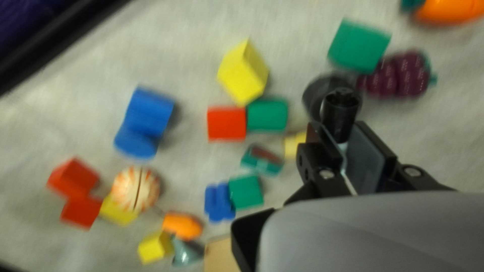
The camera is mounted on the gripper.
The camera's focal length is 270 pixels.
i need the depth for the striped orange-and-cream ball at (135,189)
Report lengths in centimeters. 31.0 centimeters.
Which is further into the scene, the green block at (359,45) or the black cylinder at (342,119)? The green block.
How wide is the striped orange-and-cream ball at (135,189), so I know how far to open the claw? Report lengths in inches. 2.1 inches.
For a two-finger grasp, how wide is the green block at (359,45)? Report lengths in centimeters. 4.6 centimeters.
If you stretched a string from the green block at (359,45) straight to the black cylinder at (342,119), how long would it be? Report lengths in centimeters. 12.6 centimeters.
